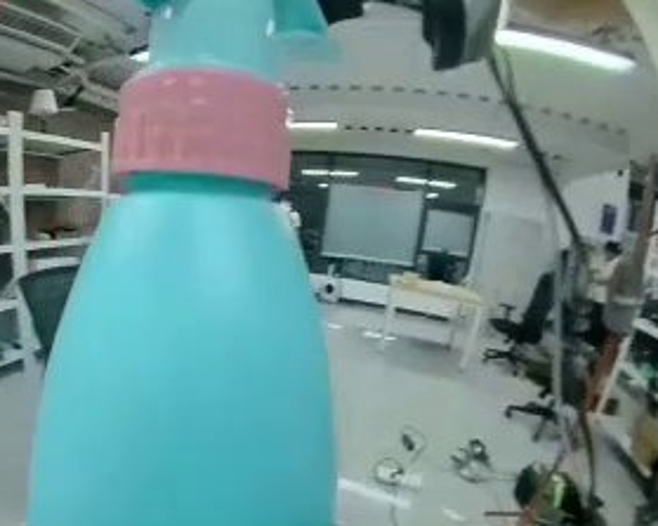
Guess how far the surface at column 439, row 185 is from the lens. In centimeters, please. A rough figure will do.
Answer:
663
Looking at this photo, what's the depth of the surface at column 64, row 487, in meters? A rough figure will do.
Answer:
0.04
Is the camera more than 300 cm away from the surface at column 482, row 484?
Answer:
no
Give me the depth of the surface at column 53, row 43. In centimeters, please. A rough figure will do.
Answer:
217
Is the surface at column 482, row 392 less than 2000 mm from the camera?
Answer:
no
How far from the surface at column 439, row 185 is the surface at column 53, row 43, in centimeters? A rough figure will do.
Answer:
590
